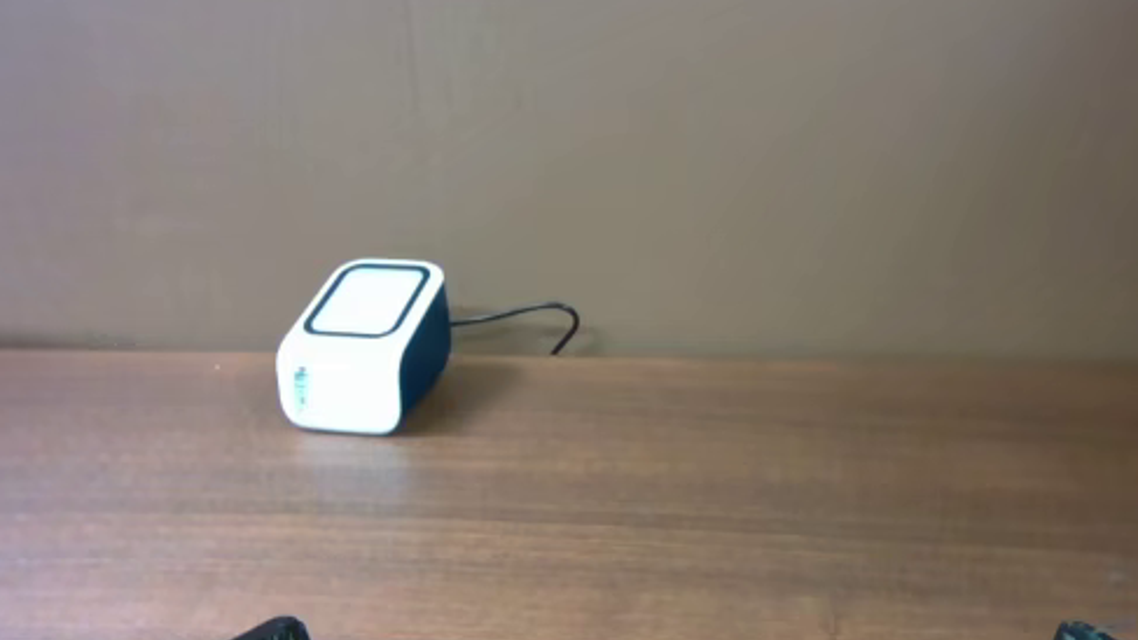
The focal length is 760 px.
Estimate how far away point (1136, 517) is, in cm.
43.3
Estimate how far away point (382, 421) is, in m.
0.51
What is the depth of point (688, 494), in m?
0.46
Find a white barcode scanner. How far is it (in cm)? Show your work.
Pixel: (363, 356)
Endpoints: (281, 346), (449, 346)
Size in pixels = 449 - 281 = 168 px
Actual size ~ 11.3 cm
Depth = focal length * actual size / size in pixels = 760 * 11.3 / 168 = 51.1 cm
